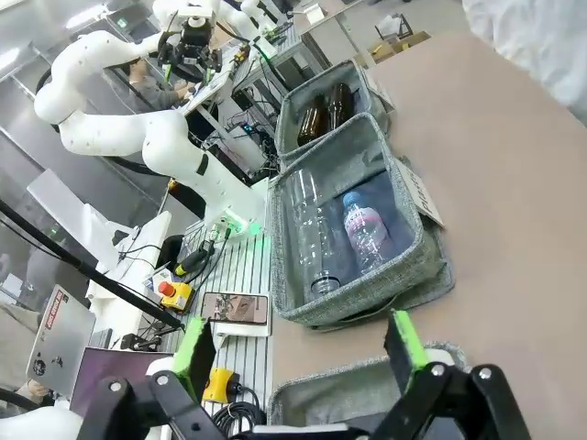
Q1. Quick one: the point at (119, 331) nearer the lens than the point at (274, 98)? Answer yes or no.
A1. yes

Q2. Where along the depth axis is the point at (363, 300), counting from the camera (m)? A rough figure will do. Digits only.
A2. 0.38

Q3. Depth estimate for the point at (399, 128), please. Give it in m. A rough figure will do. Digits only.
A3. 0.62

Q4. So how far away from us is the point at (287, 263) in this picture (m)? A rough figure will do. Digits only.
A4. 0.50

